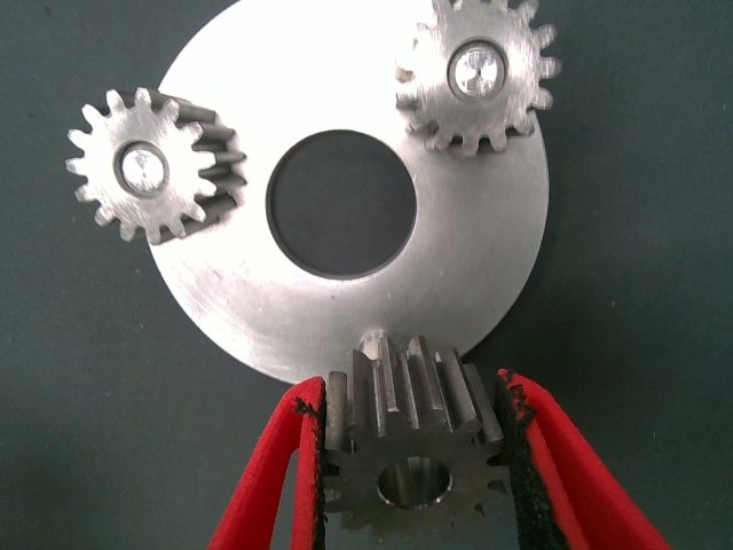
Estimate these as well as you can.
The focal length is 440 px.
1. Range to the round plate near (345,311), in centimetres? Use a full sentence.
The camera sees the round plate near (345,311) at a depth of 15.7 centimeters.
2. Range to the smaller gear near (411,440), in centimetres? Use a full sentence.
The camera sees the smaller gear near (411,440) at a depth of 8.2 centimeters.
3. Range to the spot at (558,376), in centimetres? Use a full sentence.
The camera sees the spot at (558,376) at a depth of 16.9 centimeters.
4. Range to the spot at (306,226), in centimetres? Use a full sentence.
The camera sees the spot at (306,226) at a depth of 15.5 centimeters.
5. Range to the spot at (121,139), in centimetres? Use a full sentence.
The camera sees the spot at (121,139) at a depth of 11.8 centimeters.
